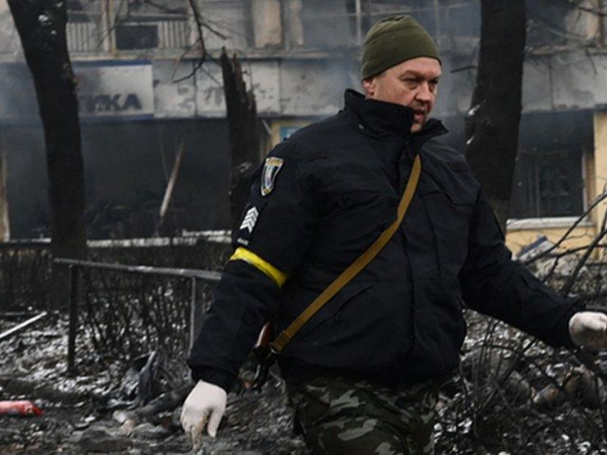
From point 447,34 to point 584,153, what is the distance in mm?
3534

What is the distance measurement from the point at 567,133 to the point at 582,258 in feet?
71.8

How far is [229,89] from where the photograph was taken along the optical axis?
12.9m

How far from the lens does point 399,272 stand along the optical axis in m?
3.68

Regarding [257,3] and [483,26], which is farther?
[257,3]

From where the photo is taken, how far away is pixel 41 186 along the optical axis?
2777 centimetres

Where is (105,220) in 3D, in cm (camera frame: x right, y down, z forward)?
(-358, -12, 2712)

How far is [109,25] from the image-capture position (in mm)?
27278

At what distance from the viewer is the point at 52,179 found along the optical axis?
647 inches

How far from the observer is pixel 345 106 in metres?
3.94

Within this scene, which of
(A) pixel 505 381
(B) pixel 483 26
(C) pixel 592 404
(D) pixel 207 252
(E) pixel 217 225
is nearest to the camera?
(C) pixel 592 404

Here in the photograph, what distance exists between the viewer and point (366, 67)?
12.9ft

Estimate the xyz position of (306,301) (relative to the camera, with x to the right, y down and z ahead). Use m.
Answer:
(0.01, 0.18, 3.71)

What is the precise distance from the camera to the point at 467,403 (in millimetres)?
6805

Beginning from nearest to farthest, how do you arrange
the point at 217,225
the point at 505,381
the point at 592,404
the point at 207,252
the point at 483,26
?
the point at 592,404, the point at 505,381, the point at 483,26, the point at 207,252, the point at 217,225

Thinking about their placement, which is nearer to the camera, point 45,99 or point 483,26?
point 483,26

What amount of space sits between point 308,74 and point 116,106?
11.7 feet

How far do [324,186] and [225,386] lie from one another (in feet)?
1.84

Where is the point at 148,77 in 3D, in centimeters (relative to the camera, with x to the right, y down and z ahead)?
(-282, -272, 2719)

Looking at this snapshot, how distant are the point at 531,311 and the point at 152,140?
24152 mm

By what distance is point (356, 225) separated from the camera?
3698 millimetres

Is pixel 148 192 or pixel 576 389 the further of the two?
pixel 148 192

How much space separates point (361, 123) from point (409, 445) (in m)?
0.83
